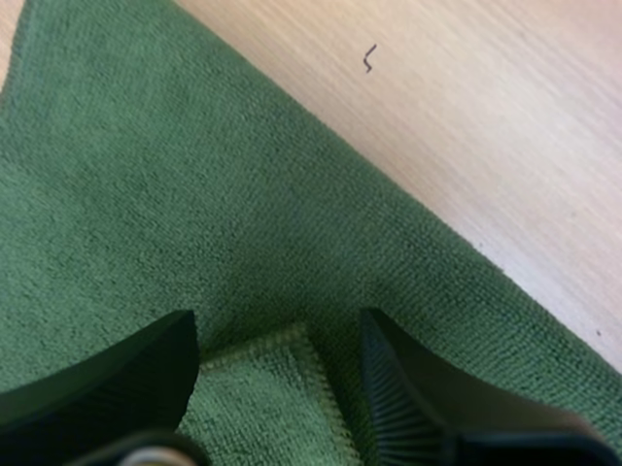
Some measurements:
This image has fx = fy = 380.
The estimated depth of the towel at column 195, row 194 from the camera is 129 millimeters.
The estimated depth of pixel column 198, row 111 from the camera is 130 millimeters.
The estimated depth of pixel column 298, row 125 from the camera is 121 millimeters.
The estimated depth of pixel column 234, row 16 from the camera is 134 millimeters.
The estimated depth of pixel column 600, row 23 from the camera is 118 millimeters.
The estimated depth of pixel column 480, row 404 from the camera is 61 millimeters.
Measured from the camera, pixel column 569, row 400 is 109 millimeters away.
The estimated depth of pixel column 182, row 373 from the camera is 108 millimeters.
